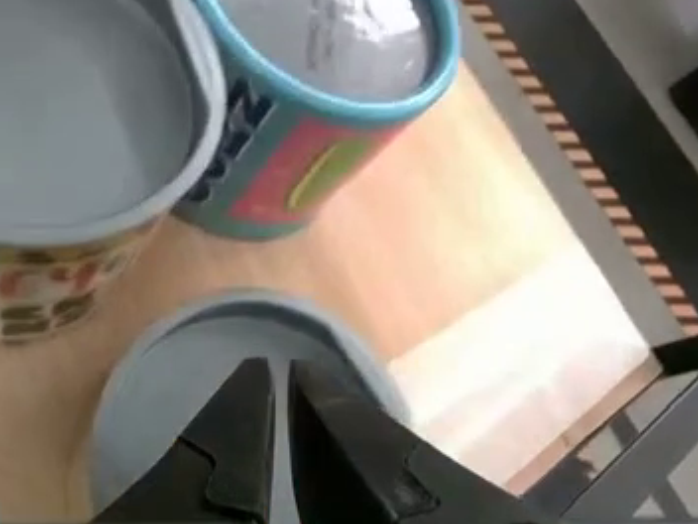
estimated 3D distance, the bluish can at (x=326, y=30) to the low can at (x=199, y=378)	7.8 centimeters
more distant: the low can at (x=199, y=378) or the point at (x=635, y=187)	The point at (x=635, y=187)
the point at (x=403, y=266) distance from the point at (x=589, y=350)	7.1 centimeters
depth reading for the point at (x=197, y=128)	11.0 centimeters
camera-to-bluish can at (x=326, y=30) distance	13.6 centimeters
